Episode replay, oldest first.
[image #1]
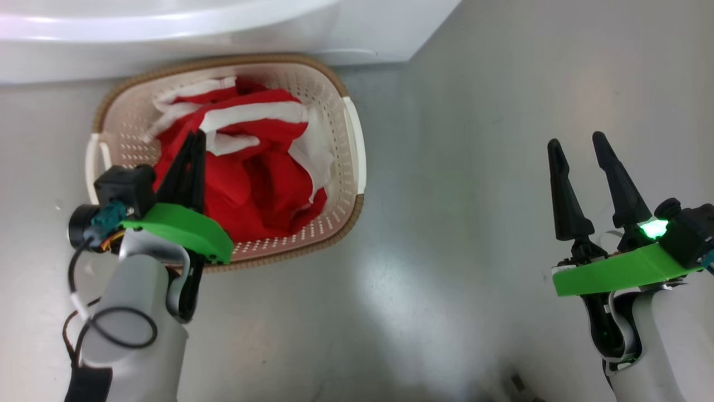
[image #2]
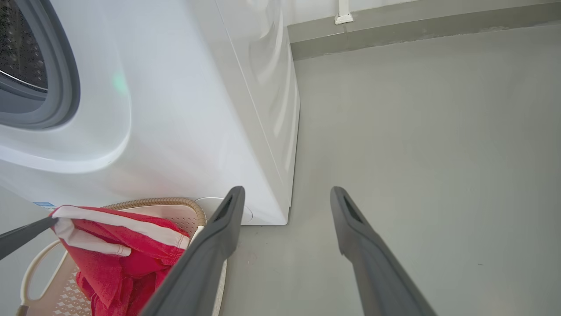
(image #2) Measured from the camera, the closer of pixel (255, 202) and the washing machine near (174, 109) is the washing machine near (174, 109).
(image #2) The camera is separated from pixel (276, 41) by 407 mm.
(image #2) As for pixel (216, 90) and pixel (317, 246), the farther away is pixel (317, 246).
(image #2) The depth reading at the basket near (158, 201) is 365 mm.
